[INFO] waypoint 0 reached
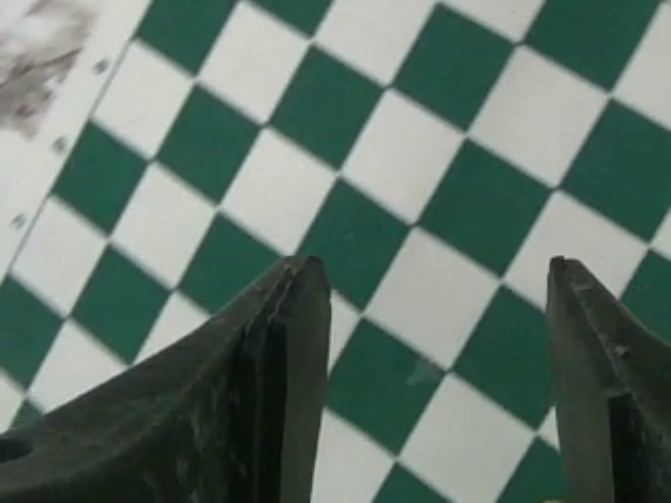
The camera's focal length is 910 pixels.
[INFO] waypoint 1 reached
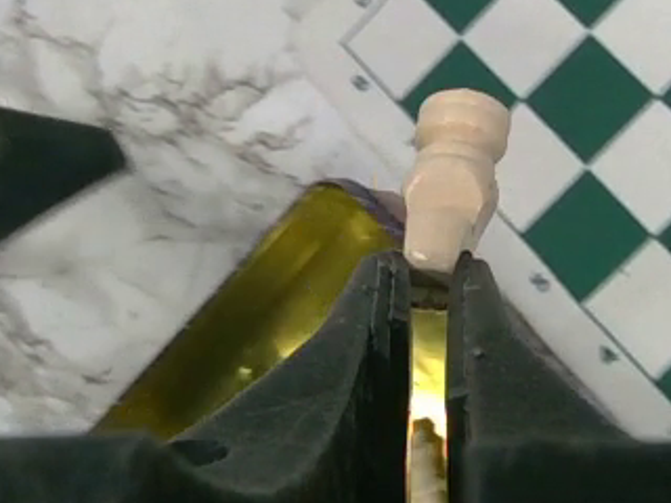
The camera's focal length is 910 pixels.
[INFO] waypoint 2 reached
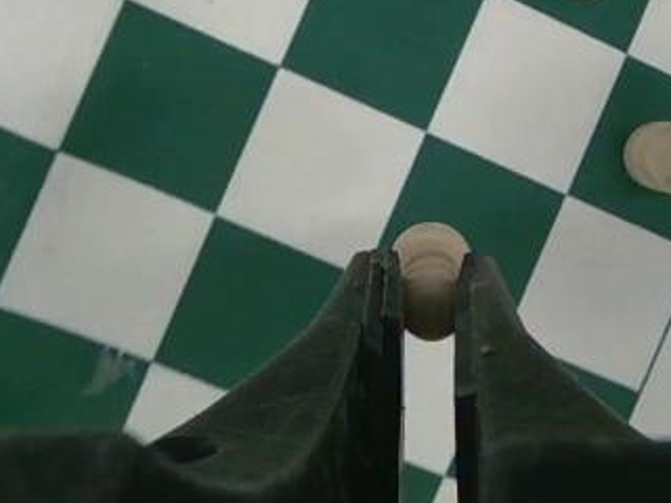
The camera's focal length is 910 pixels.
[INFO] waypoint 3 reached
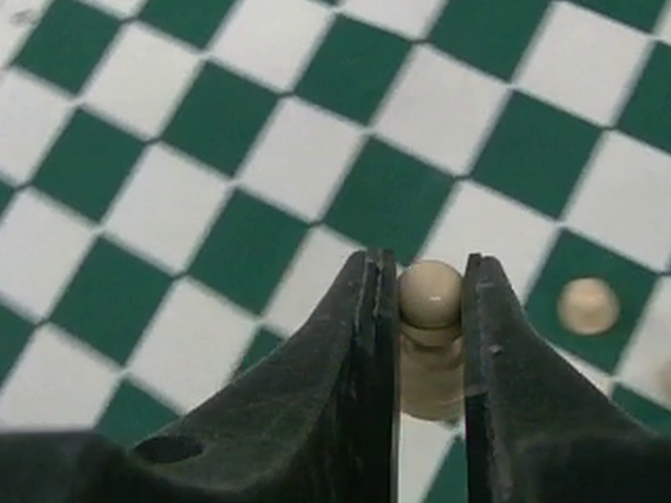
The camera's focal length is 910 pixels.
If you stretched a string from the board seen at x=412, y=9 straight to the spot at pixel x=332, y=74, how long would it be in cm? The distance of the board seen at x=412, y=9 from the spot at pixel x=332, y=74 is about 3.7 centimetres.
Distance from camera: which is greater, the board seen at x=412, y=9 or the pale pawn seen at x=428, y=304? Out of the board seen at x=412, y=9 and the pale pawn seen at x=428, y=304, the one further from the camera is the board.
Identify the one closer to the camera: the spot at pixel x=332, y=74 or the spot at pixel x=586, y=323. For the spot at pixel x=332, y=74 versus the spot at pixel x=586, y=323, closer to the camera is the spot at pixel x=586, y=323.
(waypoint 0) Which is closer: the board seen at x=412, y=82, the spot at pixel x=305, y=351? Of the two, the board seen at x=412, y=82 and the spot at pixel x=305, y=351, the one nearest the camera is the spot at pixel x=305, y=351.
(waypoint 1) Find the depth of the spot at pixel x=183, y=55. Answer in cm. The spot at pixel x=183, y=55 is at a depth of 41.5 centimetres.
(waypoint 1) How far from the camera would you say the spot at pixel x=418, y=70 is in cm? Measured from the camera, the spot at pixel x=418, y=70 is 36.5 centimetres away.
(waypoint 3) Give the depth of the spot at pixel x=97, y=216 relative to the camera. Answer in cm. The spot at pixel x=97, y=216 sits 34.2 centimetres from the camera.
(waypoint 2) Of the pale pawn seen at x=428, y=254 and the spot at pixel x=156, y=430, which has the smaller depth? Of the pale pawn seen at x=428, y=254 and the spot at pixel x=156, y=430, nearest the camera position is the pale pawn seen at x=428, y=254.
